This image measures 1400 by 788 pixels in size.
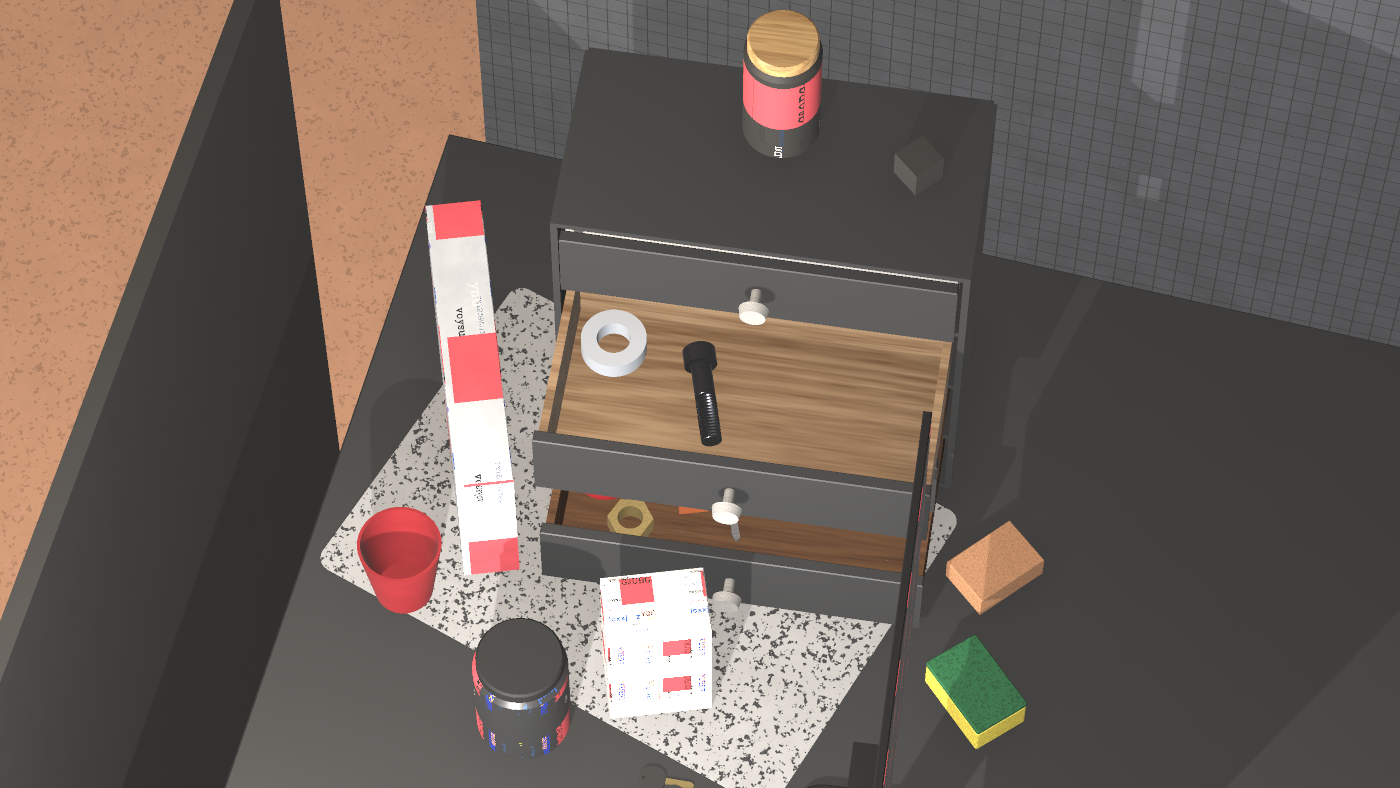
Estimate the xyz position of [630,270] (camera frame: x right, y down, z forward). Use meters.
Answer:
(-0.063, -0.112, 4.358)

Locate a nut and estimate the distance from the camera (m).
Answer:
(630, 510), 4.606 m

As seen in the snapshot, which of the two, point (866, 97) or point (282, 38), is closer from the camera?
point (866, 97)

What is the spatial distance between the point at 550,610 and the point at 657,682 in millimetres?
165

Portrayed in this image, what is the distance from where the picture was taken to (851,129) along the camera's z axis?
438.2 centimetres

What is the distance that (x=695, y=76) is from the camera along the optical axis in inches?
173.63

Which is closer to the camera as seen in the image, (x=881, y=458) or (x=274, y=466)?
(x=881, y=458)

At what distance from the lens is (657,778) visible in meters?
4.488

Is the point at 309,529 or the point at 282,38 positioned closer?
the point at 282,38

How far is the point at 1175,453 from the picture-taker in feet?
15.300

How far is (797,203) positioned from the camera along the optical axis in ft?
14.246

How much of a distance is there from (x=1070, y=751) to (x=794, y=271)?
55.1cm

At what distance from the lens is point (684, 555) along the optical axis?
14.778 ft

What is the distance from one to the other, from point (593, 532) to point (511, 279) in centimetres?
35.9

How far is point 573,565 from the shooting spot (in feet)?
14.954

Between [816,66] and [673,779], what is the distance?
70.2 cm

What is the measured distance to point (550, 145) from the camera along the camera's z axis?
5083mm

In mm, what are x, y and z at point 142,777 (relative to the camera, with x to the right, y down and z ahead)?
(-571, 393, 4911)
